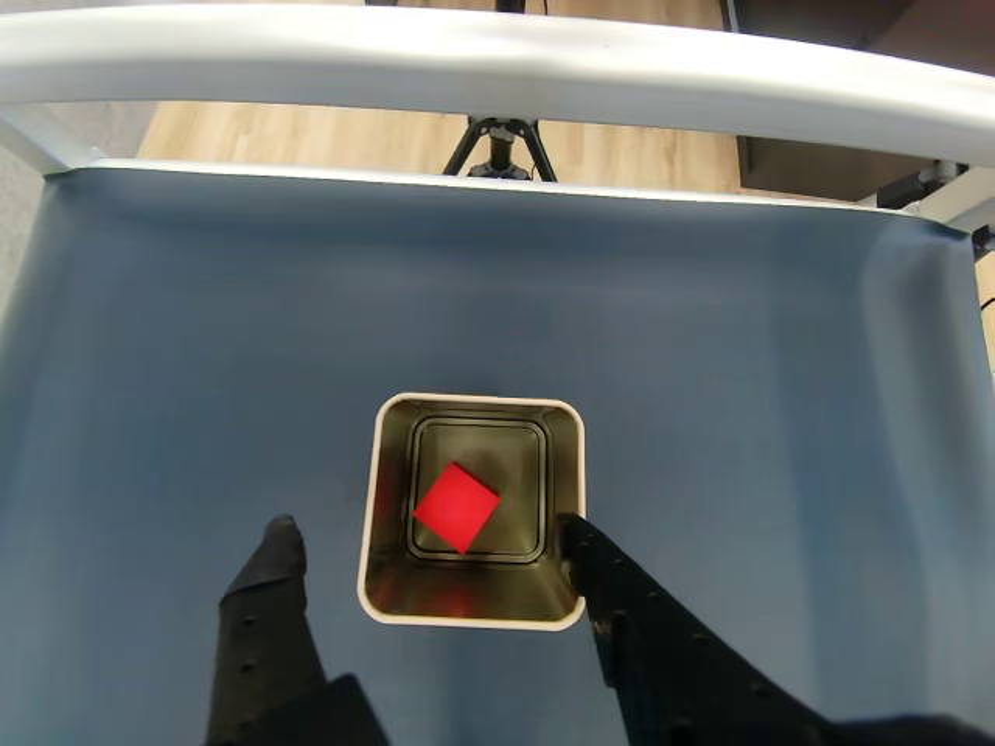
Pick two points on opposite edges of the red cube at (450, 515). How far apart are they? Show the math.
Physical size ≈ 3.0 cm
Edges: (437, 534), (476, 482)
Apparent size = √((476 − 437)² + (534 − 482)²) = 65 px
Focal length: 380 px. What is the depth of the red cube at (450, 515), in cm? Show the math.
Depth = focal length × physical size / apparent size = 380 × 3.0 / 65 = 17.5 cm
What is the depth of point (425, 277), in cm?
23.8
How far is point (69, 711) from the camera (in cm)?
19.6
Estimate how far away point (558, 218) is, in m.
0.25
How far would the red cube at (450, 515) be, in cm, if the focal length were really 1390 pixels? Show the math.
Depth = focal length × physical size / apparent size = 1390 × 3.0 / 65 = 64.2 cm
